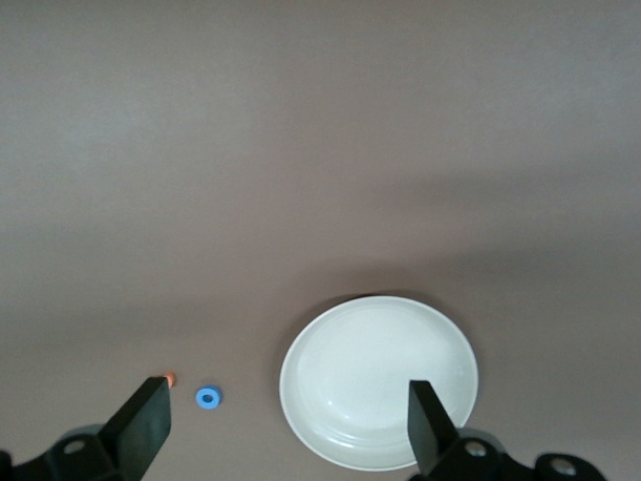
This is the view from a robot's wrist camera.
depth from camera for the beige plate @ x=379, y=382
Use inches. Maybe 16.8 in.
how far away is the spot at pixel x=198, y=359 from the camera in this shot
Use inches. Estimated at 16.8 in.
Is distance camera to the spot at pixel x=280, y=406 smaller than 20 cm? No.
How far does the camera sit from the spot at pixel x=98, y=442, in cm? Roughly 10.9 cm.
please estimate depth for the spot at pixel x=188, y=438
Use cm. It's roughly 44.8 cm from the lens.
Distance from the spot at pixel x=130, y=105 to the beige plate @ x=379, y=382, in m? About 0.365 m apart.
